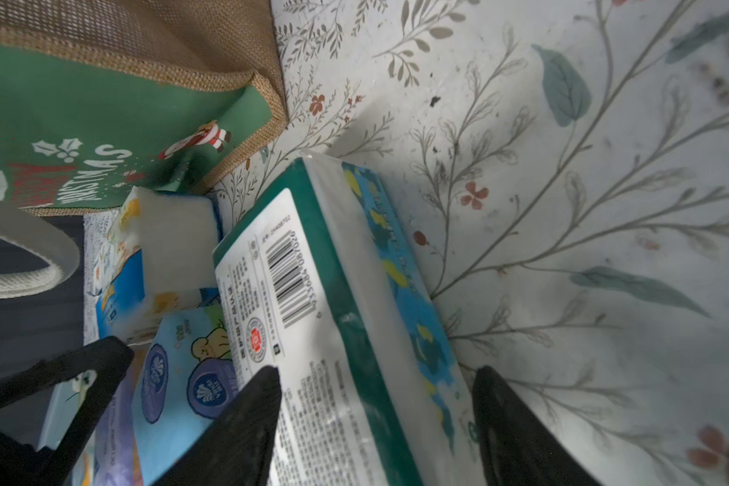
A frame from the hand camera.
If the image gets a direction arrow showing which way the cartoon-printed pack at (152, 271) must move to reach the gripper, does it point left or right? right
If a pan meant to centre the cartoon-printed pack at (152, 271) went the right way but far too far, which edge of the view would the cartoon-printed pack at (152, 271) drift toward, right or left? right
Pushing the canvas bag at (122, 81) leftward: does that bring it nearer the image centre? no
